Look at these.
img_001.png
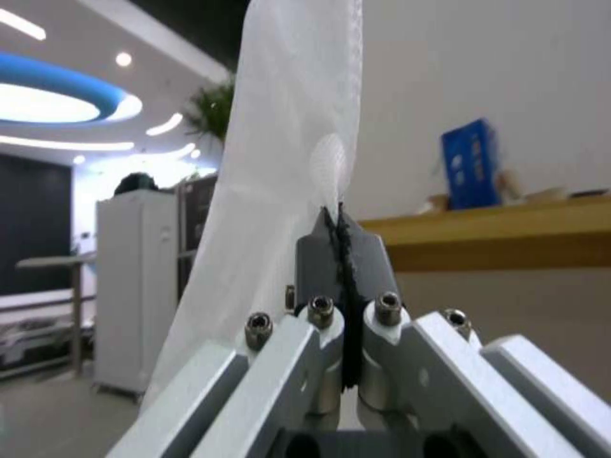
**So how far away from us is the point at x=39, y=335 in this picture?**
282 centimetres

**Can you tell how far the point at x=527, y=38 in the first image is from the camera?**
162 centimetres

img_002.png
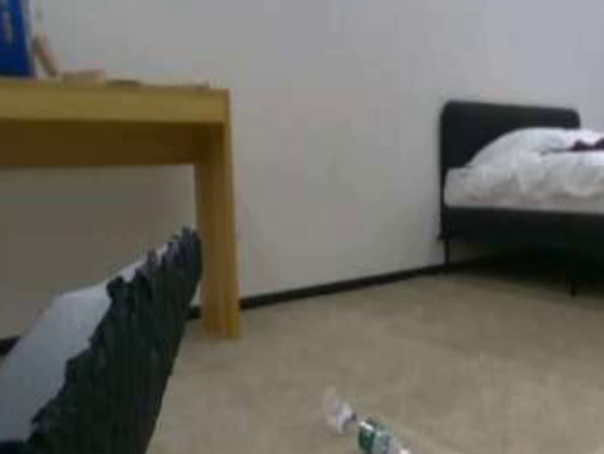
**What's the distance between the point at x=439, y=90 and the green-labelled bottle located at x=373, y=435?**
256 centimetres

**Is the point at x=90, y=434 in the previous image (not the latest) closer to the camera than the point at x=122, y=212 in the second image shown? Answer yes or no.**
yes

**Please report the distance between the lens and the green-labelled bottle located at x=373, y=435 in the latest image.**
136 centimetres

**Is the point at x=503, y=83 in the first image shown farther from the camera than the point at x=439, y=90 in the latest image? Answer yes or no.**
no

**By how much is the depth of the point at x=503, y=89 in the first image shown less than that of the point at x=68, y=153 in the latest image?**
91 centimetres

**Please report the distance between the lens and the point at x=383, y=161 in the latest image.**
340 centimetres

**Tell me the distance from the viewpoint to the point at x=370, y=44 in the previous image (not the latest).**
202 centimetres

